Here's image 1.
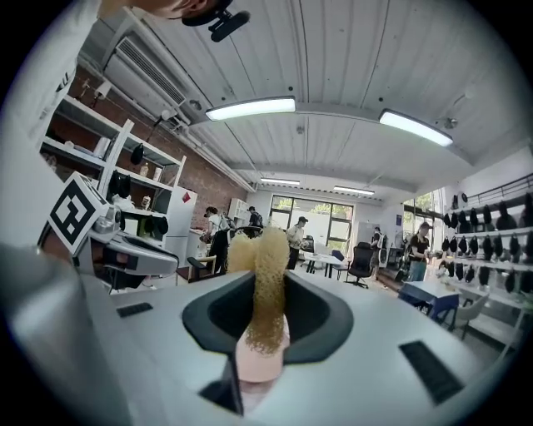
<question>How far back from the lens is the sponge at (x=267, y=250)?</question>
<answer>10 centimetres</answer>
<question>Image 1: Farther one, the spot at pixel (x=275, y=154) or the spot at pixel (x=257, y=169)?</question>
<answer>the spot at pixel (x=257, y=169)</answer>
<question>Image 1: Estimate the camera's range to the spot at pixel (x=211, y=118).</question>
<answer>147 centimetres</answer>
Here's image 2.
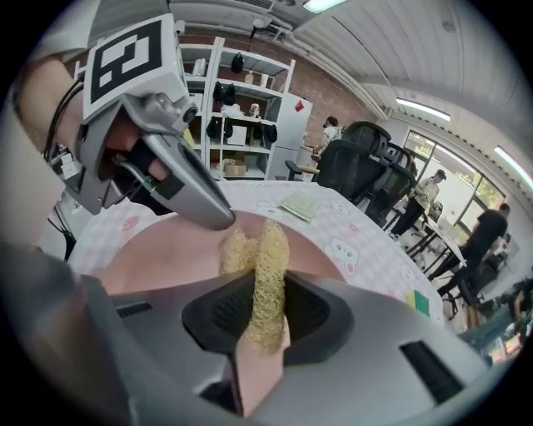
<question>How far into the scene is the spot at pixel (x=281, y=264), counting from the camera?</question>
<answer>10 centimetres</answer>
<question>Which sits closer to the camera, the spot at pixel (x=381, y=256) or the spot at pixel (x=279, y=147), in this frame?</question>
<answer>the spot at pixel (x=381, y=256)</answer>
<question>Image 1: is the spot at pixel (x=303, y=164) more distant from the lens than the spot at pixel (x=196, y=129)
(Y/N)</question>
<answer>Y</answer>
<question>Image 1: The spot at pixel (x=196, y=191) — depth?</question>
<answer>288 centimetres</answer>
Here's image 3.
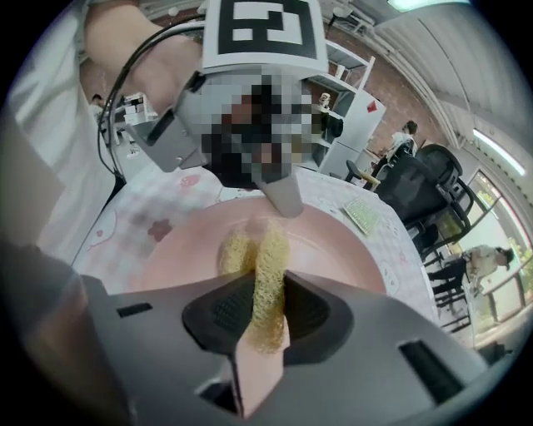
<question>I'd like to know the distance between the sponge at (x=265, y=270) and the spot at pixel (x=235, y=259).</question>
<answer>3 centimetres</answer>
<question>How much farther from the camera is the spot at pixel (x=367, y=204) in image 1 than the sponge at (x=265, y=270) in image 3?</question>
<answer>394 centimetres</answer>
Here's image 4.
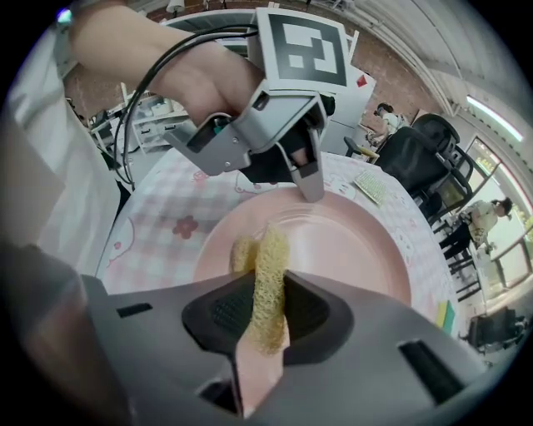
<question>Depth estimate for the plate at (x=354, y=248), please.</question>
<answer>15 centimetres</answer>
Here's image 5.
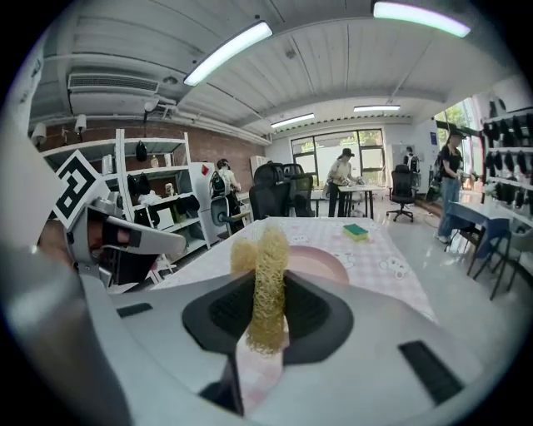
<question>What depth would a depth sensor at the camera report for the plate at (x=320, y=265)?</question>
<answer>30 centimetres</answer>
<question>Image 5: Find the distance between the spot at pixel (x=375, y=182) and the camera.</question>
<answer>354 centimetres</answer>
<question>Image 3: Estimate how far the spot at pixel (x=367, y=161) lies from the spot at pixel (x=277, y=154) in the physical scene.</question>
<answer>265 centimetres</answer>
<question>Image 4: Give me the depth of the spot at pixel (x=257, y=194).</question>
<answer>19 centimetres</answer>
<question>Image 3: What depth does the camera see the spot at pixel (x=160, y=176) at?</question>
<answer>19 centimetres</answer>
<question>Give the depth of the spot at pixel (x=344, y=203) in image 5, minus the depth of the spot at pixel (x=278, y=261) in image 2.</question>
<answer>217 centimetres</answer>
